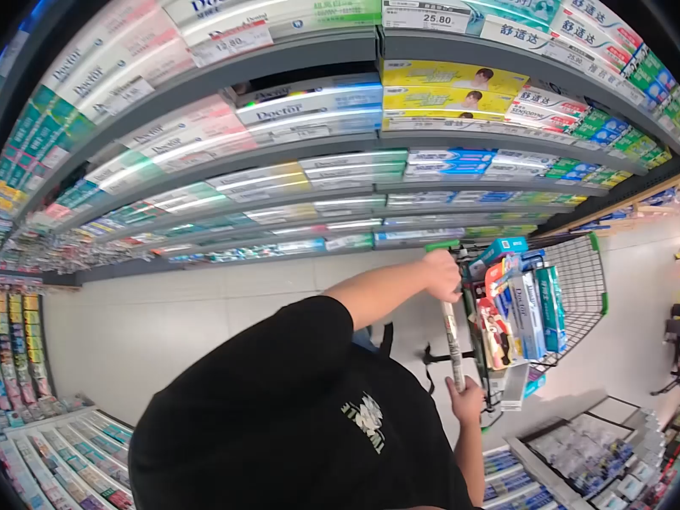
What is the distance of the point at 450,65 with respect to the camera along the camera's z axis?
0.27 m

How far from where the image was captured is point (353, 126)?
0.42 m

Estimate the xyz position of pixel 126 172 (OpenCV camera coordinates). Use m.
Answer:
(-0.497, -0.197, 0.431)

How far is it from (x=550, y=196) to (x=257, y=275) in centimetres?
165.1

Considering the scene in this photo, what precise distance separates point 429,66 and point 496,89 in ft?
0.42

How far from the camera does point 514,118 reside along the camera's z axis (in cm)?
36.5

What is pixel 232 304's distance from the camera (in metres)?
1.58

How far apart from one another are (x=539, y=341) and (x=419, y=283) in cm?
41.3

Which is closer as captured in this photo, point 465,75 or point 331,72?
point 465,75

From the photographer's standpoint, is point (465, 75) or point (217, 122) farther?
point (217, 122)

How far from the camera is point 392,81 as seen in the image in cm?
31.5

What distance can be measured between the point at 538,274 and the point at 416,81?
0.59m

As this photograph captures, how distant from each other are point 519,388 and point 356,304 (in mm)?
562

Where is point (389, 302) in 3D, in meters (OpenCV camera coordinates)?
(0.074, 0.072, 0.387)

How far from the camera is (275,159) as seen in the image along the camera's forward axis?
52.5 cm

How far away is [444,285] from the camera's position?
518mm

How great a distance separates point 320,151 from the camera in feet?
1.68

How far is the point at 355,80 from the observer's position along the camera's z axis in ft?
1.09

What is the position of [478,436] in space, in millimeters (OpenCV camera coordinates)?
(307, 400, 412)

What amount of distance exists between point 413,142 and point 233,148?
360 millimetres
